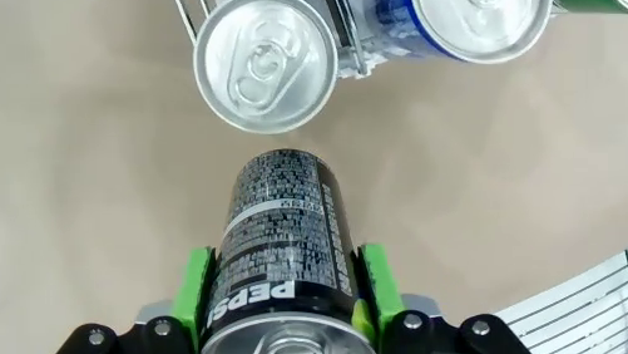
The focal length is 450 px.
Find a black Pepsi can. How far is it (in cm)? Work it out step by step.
Pixel: (277, 257)
Endpoints: (212, 285), (357, 285)
Apparent size = 357 − 212 = 145 px
Physical size ≈ 4.1 cm
Distance = focal length × physical size ÷ apparent size = 450 × 4.1 ÷ 145 = 12.7 cm
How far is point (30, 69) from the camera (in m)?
0.29
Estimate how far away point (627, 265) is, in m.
0.45
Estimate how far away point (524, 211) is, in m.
0.30
